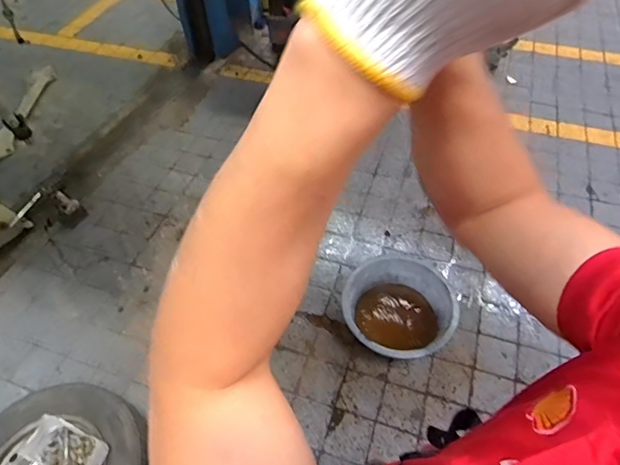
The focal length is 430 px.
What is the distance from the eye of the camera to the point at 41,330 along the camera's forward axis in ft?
6.130

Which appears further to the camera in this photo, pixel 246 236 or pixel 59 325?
pixel 59 325

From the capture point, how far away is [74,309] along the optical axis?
6.324 feet

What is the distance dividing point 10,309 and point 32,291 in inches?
4.31

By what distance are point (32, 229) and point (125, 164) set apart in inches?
23.19

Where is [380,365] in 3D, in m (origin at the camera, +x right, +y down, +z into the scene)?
(0.275, 0.519, 1.693)

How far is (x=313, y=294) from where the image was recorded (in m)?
1.869

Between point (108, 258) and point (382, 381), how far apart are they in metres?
1.410

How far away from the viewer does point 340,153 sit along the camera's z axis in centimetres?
21.5

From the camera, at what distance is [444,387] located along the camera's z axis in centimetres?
163.1

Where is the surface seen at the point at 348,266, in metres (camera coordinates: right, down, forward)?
(0.178, 0.156, 1.994)

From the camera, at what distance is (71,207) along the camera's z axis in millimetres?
2099

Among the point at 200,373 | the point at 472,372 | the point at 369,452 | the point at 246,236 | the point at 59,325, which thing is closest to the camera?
the point at 246,236

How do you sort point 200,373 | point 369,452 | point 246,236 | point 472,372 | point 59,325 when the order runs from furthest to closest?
point 59,325, point 472,372, point 369,452, point 200,373, point 246,236

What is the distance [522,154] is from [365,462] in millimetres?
1403

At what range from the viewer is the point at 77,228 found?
2.215 meters

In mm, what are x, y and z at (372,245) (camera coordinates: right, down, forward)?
(298, 63, 2058)

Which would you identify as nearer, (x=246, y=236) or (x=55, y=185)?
(x=246, y=236)

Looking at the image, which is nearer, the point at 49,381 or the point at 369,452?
the point at 369,452

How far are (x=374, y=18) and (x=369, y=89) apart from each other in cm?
3.0

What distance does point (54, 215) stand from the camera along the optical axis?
2.241m

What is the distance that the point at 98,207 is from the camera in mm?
2300

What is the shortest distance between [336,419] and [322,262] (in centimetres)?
68.2
